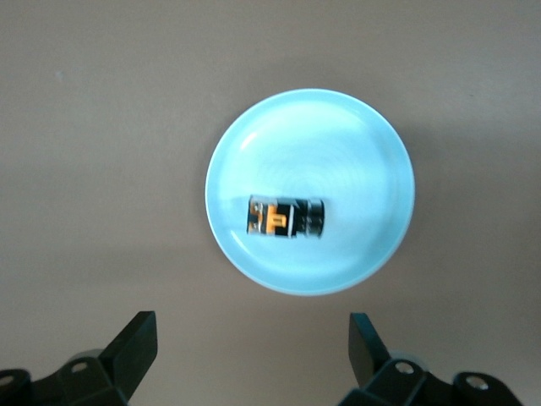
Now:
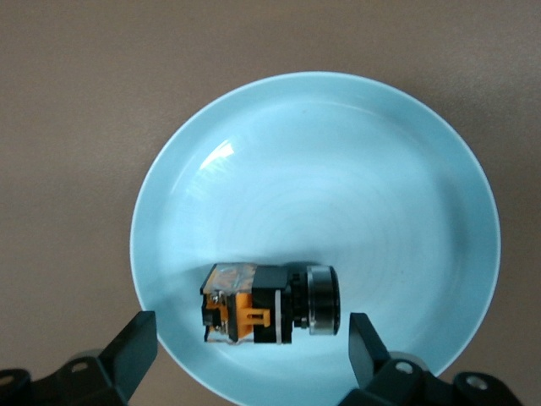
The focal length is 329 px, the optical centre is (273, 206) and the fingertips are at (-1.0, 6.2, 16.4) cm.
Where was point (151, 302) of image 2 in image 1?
[213, 211]
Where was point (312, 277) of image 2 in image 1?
[310, 204]
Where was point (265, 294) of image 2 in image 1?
[284, 207]
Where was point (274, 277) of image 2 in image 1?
[289, 201]
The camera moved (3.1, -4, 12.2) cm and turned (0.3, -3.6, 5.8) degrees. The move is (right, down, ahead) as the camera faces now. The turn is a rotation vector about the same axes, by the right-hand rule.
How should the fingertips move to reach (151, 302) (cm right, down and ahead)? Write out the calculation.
Match in image 1: (213, 211)
Lens distortion: small
Without the rotation = (213, 211) rotated by (-0.3, 3.6, -5.8) degrees = (235, 218)
Disparity in x = 235 - 151 = 84 px
Pixels from centre = 235 - 273 = -38 px
Depth = (focal length · move right - pixels from centre · move ahead) / disparity = (329 · 3.1 - (-38) · 12.2) / 84 = (1019.9 - (-463.6)) / 84 = 1483.5 / 84 = 17.7 cm
Right of the camera = (x - centre x) · depth / focal length = (151 - 273) · 17.7 / 329 = -6.6 cm
Down from the camera = (y - centre y) · depth / focal length = (302 - 206) · 17.7 / 329 = 5.2 cm
From the fingertips = (right, down, depth) - fingertips = (-6.6, 5.2, 17.7) - (-1.0, 6.2, 16.4) = (-5.6, -1.0, 1.3) cm
Between the fingers? no
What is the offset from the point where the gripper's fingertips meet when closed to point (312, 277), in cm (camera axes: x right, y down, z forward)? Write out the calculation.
Match in image 1: (310, 204)
Lens distortion: small
Without the rotation = (310, 204) rotated by (-0.3, 3.6, -5.8) degrees = (331, 201)
Disparity in y = 201 - 277 = -76 px
Pixels from centre = 201 - 206 = -5 px
Depth = (focal length · move down - pixels from centre · move ahead) / disparity = (329 · (-4) - (-5) · 12.2) / (-76) = (-1316 - (-61)) / (-76) = -1255 / (-76) = 16.5 cm
Right of the camera = (x - centre x) · depth / focal length = (312 - 273) · 16.5 / 329 = 2.0 cm
Down from the camera = (y - centre y) · depth / focal length = (277 - 206) · 16.5 / 329 = 3.6 cm
From the fingertips = (right, down, depth) - fingertips = (2.0, 3.6, 16.5) - (-1.0, 6.2, 16.4) = (3.0, -2.6, 0.1) cm
Between the fingers? no
